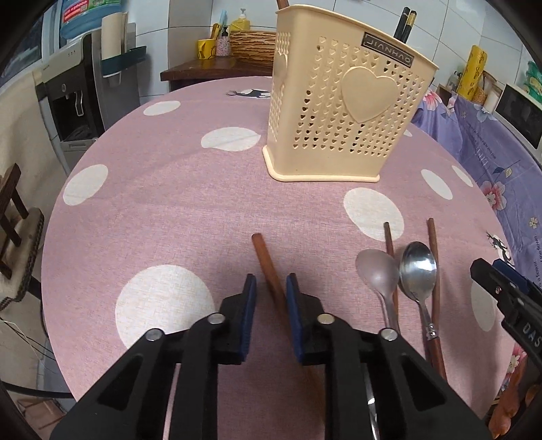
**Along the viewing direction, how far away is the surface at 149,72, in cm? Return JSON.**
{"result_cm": 54.6}

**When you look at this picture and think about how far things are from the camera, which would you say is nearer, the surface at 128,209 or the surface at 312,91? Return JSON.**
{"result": "surface at 312,91"}

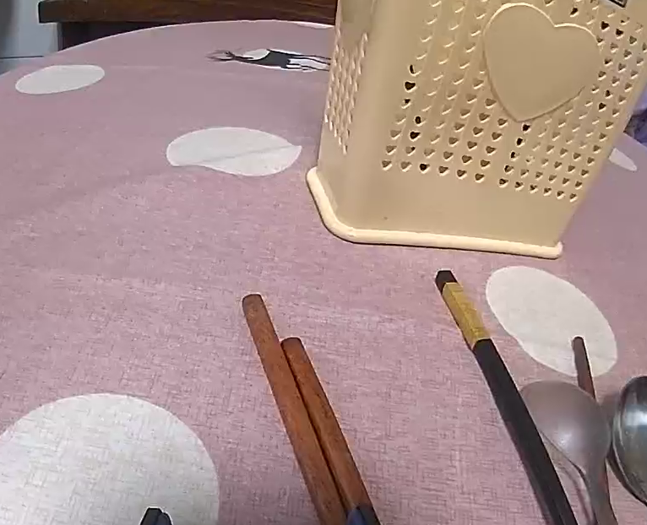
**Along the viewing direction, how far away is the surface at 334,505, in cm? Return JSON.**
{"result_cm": 12.6}

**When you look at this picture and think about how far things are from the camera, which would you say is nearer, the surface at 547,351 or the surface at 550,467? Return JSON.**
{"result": "surface at 550,467"}

